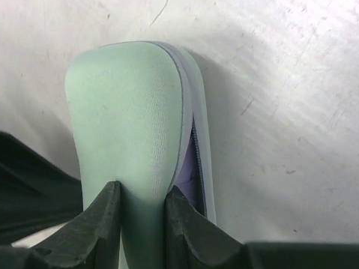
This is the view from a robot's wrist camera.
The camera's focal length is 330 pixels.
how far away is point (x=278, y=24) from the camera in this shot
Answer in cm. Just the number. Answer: 14.4
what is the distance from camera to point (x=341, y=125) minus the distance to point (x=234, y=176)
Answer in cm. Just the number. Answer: -3.1
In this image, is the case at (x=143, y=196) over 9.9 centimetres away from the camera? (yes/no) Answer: Yes.
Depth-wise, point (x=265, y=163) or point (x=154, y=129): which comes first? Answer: point (x=154, y=129)
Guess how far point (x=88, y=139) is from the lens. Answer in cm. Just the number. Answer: 14.0
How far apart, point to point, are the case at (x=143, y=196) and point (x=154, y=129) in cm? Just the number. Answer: 2.7
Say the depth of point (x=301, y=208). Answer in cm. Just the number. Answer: 15.4
